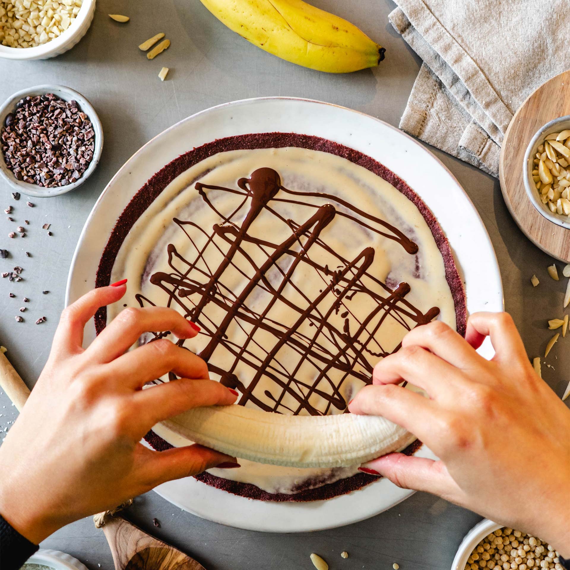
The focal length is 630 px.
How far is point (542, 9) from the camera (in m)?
0.424
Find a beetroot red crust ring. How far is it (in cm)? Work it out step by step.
Position in the image: (257, 143)
Endpoints: (237, 135), (337, 494)
Span in pixels = √((337 − 237)² + (494 − 135)²) = 373 px
Physical span ≈ 25.5 cm
Depth = focal length × physical span ÷ span in pixels = 630 × 25.5 ÷ 373 = 43.1 cm
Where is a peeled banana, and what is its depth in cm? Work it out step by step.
Position in the image: (291, 435)
Endpoints: (163, 425), (411, 442)
Span in pixels = √((411 − 163)² + (442 − 425)²) = 249 px
Physical span ≈ 14.9 cm
Depth = focal length × physical span ÷ span in pixels = 630 × 14.9 ÷ 249 = 37.7 cm
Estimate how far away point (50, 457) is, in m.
0.328
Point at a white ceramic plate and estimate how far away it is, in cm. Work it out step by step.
Position in the image: (363, 142)
Endpoints: (284, 532), (308, 101)
Span in pixels = √((308 − 284)² + (532 − 101)²) = 432 px
Physical span ≈ 29.2 cm
Depth = focal length × physical span ÷ span in pixels = 630 × 29.2 ÷ 432 = 42.6 cm
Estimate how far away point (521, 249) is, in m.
0.445
